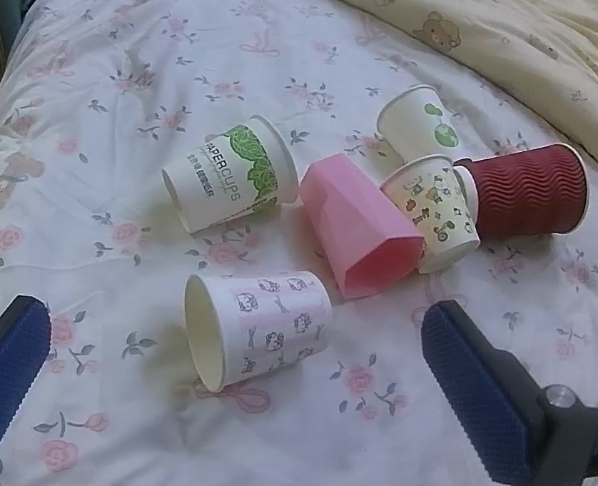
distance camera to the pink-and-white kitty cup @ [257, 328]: 22.6cm
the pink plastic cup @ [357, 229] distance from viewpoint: 28.7cm
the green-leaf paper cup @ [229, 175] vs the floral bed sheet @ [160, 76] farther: the floral bed sheet
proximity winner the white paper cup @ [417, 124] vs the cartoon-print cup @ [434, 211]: the cartoon-print cup
